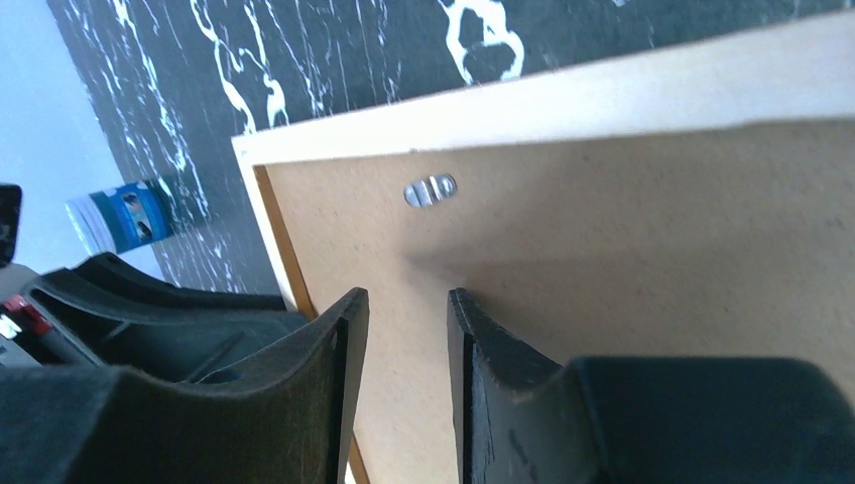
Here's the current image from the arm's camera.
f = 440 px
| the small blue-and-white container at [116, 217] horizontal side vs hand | Left |
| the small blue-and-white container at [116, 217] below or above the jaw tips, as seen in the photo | Above |
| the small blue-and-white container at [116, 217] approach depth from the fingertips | 20.8 centimetres |
